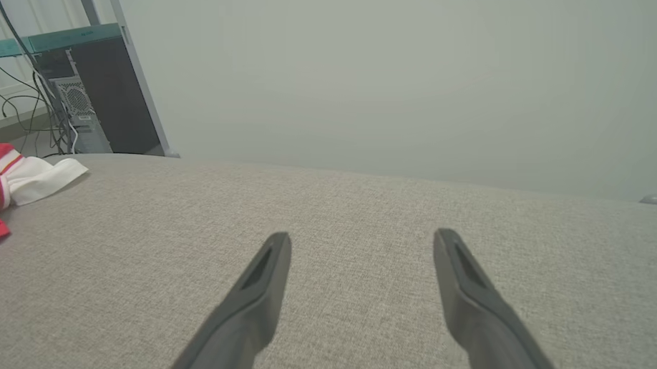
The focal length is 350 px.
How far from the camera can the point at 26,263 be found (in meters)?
0.242

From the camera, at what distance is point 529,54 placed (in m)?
0.469

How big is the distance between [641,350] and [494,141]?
444 mm

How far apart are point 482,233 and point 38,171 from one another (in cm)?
42.0

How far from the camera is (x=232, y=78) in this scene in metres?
0.686

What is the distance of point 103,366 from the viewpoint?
159mm

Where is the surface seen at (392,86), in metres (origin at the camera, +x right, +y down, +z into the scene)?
(0.101, -0.154, 0.567)

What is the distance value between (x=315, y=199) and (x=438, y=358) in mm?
171

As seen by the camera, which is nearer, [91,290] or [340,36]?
[91,290]

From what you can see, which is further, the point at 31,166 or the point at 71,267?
the point at 31,166

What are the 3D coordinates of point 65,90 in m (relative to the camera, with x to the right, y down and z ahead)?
(-0.881, -0.313, 1.259)

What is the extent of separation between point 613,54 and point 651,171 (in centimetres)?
17.7

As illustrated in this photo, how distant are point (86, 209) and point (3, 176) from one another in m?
0.096

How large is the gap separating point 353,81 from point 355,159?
0.139m

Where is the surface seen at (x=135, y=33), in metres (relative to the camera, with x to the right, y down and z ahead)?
(-0.376, -0.293, 0.737)

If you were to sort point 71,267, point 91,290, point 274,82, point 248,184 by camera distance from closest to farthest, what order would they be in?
point 91,290
point 71,267
point 248,184
point 274,82

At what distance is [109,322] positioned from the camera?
0.599 feet

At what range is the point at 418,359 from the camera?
0.462 ft

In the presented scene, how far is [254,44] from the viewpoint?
0.637 meters

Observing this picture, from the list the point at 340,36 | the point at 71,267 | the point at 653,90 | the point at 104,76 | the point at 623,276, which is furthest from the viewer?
the point at 104,76

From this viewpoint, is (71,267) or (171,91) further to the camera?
(171,91)

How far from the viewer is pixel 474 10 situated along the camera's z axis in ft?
1.561

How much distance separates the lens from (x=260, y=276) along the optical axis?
0.089 m
